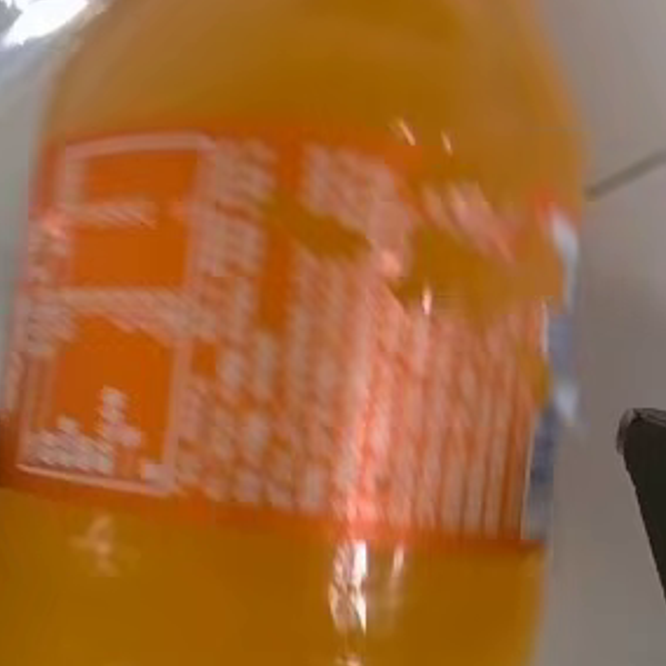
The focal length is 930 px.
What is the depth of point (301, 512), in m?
0.075
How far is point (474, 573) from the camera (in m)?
0.080
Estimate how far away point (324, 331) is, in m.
0.077
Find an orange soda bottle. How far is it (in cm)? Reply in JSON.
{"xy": [296, 369], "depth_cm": 7.6}
